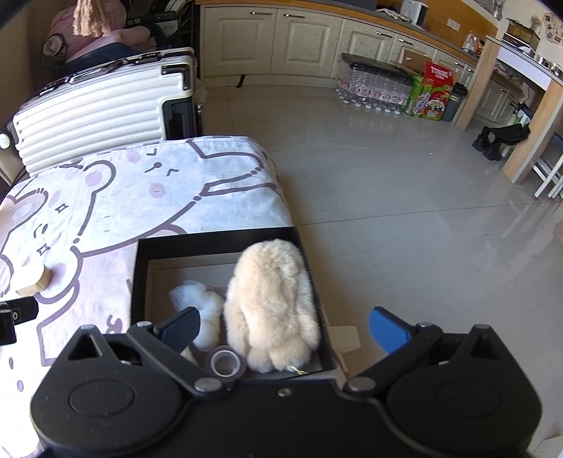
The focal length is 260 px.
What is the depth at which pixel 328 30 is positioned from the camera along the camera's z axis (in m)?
1.02

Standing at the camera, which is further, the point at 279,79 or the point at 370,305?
the point at 279,79

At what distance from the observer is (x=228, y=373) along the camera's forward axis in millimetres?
250

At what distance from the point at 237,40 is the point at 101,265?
1231mm

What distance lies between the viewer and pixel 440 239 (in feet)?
2.32

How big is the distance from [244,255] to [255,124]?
32.03 inches

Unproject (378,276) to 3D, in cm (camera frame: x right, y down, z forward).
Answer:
(21.7, 7.4, 59.4)

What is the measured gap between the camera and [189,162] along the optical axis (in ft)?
1.59

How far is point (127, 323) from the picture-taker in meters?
0.28

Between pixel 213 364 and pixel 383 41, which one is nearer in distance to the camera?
pixel 213 364

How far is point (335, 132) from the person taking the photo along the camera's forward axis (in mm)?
991

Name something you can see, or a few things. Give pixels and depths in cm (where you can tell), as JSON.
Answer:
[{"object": "tissue wad", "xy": [201, 303]}, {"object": "tape roll", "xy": [227, 363], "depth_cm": 25.8}, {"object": "plush", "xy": [273, 303], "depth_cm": 25.7}]

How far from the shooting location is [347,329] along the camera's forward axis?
1.170ft

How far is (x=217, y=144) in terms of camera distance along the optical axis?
52.4cm

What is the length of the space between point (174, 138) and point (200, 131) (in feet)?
0.24

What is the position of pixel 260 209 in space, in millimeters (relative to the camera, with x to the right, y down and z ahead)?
(-43, -58, 429)

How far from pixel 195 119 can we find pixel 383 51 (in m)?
1.30

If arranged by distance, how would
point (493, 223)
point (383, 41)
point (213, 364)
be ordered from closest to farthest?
1. point (213, 364)
2. point (493, 223)
3. point (383, 41)
